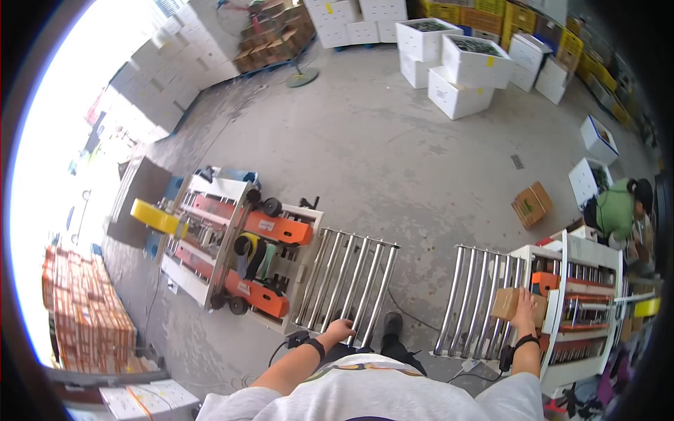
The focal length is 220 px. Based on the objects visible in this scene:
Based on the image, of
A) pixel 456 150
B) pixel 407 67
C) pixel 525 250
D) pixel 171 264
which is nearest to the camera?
pixel 525 250

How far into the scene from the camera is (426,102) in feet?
5.21

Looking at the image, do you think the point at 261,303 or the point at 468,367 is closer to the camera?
the point at 261,303

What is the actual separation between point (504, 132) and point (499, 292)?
1.53 m

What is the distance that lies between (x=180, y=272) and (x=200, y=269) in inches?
6.18

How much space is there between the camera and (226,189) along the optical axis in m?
0.85

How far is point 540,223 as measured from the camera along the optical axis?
38.55 inches

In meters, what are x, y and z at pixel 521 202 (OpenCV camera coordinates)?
(1.181, -0.136, 1.039)

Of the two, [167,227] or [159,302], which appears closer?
[167,227]

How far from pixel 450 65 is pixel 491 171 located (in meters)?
0.86

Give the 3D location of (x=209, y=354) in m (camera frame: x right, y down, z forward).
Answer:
(-1.096, 1.094, 1.322)

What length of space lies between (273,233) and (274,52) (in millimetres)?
2532

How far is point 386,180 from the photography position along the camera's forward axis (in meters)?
1.47

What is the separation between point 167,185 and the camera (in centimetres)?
188.0

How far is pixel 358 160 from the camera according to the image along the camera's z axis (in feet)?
5.11

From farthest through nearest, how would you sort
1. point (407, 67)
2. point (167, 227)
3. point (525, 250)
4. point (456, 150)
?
point (407, 67), point (456, 150), point (525, 250), point (167, 227)

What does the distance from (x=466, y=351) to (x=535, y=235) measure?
1061mm

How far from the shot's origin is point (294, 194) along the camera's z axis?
1.54 m

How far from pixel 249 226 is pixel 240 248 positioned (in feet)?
0.49

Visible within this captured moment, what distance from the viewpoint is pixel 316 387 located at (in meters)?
0.20

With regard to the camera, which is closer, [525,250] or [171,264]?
[525,250]

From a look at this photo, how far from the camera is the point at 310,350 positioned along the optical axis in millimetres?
411

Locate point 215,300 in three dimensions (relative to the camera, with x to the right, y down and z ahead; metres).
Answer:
(-0.457, 0.283, 0.660)
